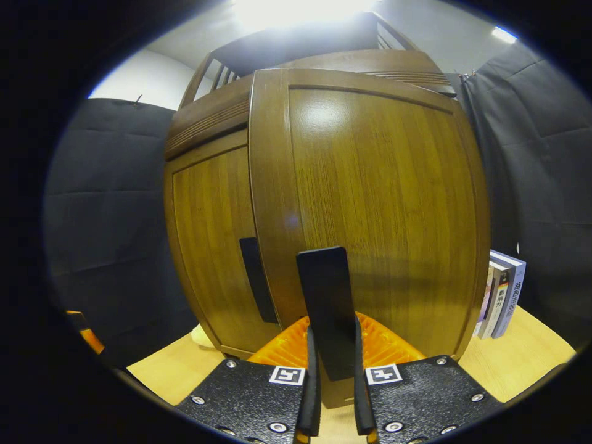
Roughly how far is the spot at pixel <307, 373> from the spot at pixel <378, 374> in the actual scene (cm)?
3.3
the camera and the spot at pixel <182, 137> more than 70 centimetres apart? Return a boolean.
False
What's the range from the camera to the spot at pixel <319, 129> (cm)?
15.6
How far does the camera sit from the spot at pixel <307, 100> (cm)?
15.2
